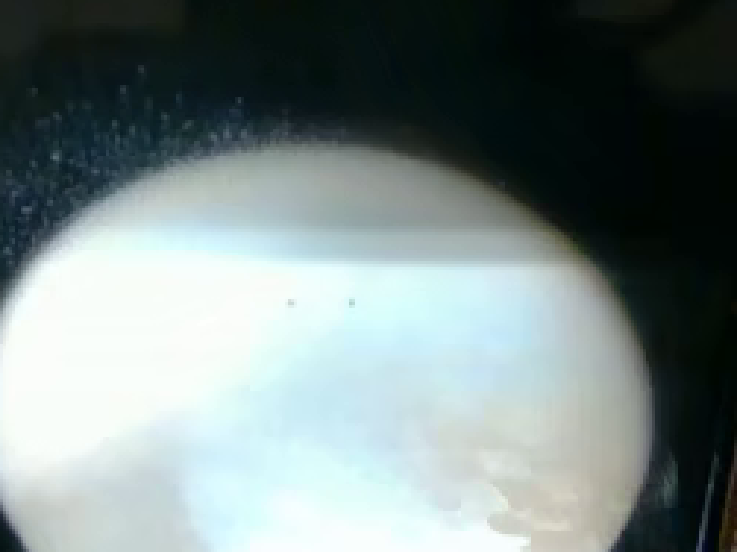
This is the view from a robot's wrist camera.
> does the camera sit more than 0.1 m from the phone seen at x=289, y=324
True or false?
False
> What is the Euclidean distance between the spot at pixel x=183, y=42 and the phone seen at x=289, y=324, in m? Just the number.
0.024
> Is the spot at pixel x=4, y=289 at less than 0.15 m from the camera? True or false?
True
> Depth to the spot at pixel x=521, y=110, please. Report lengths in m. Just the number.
0.072
